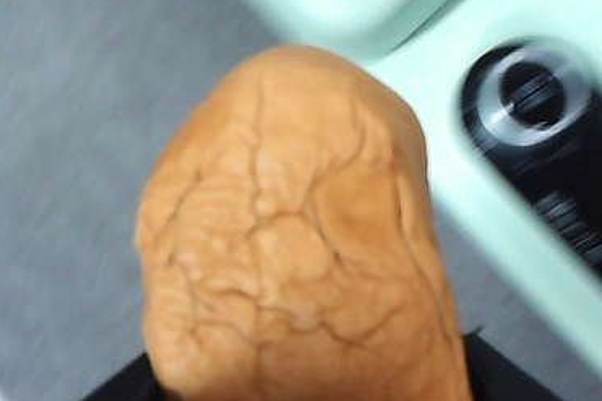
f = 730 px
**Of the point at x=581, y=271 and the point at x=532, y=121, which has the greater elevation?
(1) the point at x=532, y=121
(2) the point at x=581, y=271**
(1) the point at x=532, y=121

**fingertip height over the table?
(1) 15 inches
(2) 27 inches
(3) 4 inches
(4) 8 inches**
(4) 8 inches

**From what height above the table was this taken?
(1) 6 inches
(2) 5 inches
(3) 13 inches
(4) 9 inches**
(3) 13 inches

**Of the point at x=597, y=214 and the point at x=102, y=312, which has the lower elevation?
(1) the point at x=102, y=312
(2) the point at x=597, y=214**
(1) the point at x=102, y=312

